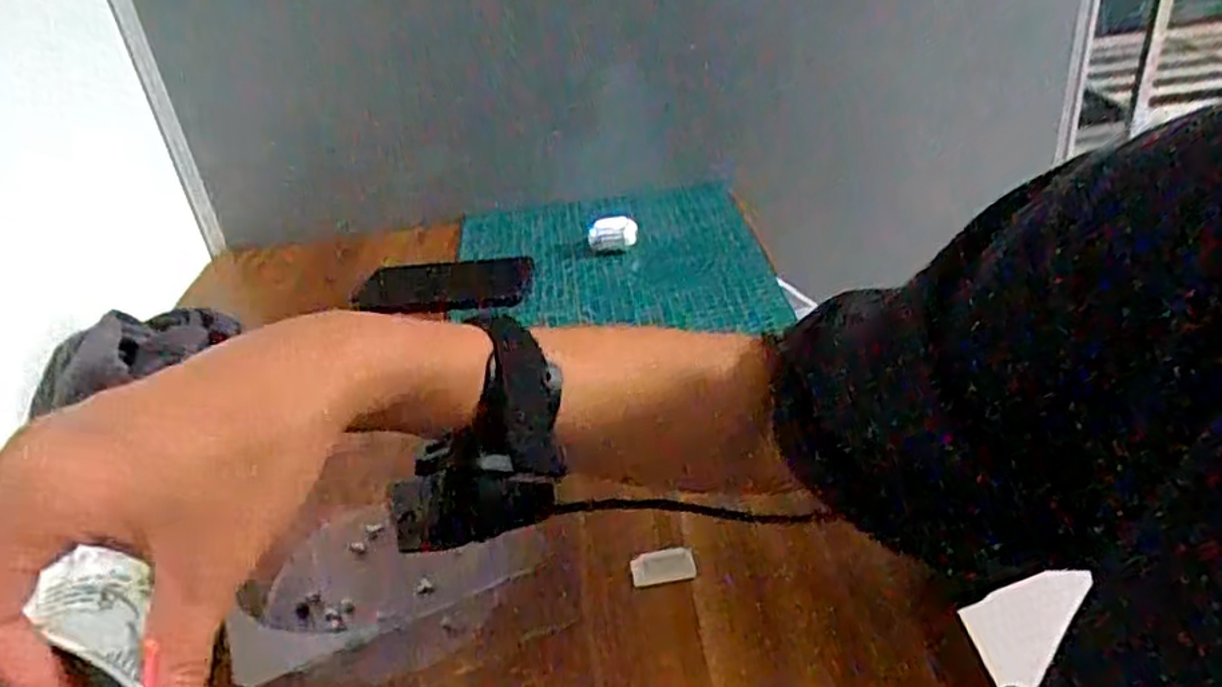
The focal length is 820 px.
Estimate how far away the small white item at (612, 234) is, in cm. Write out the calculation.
Edge pixels: (587, 234), (638, 234)
Real size ≈ 5.1 cm
Size in pixels = 638 - 587 = 51 px
Distance = focal length * real size / size in pixels = 820 * 5.1 / 51 = 82.0 cm
